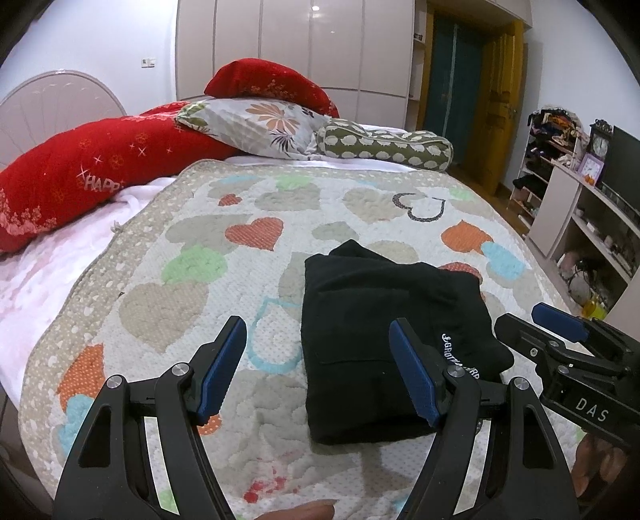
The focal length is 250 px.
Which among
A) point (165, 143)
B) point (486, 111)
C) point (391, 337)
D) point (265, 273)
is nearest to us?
point (391, 337)

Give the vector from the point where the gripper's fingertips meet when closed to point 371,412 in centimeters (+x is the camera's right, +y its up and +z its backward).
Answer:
(3.5, -6.1, -0.3)

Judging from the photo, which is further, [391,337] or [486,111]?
[486,111]

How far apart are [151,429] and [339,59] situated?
230.0 centimetres

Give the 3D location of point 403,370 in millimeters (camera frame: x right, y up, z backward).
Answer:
(37, -46, -94)

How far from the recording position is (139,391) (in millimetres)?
62

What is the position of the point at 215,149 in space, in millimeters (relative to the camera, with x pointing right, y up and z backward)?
(-297, 329, -628)

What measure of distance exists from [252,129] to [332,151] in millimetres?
241

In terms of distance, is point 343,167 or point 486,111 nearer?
point 343,167

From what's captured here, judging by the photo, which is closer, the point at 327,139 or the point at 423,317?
the point at 423,317

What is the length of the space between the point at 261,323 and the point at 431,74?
3257mm

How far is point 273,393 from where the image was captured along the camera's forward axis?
187 mm

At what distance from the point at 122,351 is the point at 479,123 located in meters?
3.454

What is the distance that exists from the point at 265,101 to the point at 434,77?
2697 millimetres

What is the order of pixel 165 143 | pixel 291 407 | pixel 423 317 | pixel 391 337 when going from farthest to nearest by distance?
pixel 165 143 → pixel 423 317 → pixel 291 407 → pixel 391 337

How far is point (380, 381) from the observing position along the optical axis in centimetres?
15.0

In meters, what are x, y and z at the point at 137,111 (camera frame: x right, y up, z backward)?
(-1.352, 1.143, -1.232)

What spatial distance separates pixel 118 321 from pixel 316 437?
0.860 ft

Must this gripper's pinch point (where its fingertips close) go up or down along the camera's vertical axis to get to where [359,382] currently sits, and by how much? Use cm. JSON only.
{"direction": "down", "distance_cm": 4.7}

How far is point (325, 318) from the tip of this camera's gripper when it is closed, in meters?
0.080

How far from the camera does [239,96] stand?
641 mm

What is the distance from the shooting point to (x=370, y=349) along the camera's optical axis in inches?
6.89

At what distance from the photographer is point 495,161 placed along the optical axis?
76.58 inches

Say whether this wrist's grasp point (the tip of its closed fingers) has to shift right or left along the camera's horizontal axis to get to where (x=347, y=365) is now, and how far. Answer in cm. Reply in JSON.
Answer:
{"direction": "right", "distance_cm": 2.2}

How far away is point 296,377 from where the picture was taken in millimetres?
202

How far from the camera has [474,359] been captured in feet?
0.569

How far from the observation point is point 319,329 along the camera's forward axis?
7.88 inches
